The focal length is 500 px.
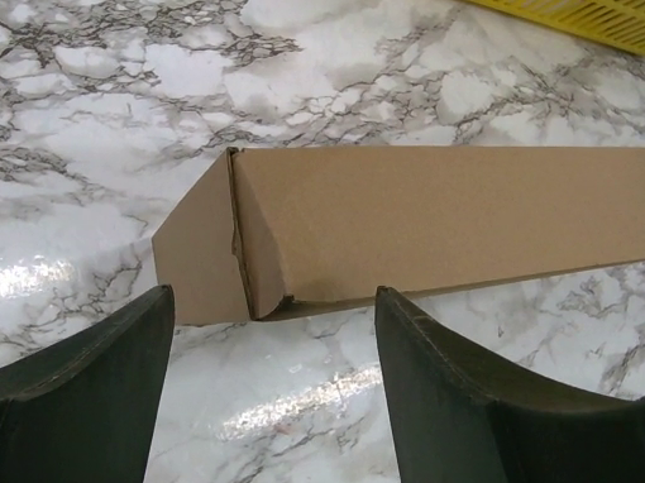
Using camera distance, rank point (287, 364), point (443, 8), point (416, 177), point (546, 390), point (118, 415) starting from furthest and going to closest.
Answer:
point (443, 8)
point (287, 364)
point (416, 177)
point (118, 415)
point (546, 390)

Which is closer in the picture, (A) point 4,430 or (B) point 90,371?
(A) point 4,430

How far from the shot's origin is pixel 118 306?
31.1cm

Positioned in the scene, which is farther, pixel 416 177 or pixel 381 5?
pixel 381 5

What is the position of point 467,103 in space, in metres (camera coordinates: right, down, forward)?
(0.138, -0.132, 0.479)

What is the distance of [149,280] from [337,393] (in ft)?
0.527

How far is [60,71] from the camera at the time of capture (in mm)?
315

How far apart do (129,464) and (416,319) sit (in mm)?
73

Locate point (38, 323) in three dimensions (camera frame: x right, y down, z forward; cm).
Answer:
(-17.2, 4.9, 28.9)

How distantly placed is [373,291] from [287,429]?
0.213 m

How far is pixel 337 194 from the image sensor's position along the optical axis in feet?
0.597

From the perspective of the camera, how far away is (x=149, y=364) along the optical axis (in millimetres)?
122

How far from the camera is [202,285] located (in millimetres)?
225

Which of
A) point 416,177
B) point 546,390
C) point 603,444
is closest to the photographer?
point 603,444

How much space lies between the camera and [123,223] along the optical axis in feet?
1.049

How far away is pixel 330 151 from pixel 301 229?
0.115 ft

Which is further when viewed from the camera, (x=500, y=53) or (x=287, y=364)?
(x=500, y=53)

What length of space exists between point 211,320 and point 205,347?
0.399 ft

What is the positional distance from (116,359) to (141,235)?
0.238 metres

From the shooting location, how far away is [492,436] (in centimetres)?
6.4

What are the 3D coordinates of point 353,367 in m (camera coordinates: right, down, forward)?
(0.023, 0.096, 0.381)

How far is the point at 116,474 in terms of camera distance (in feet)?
0.331

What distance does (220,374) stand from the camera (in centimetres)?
33.4
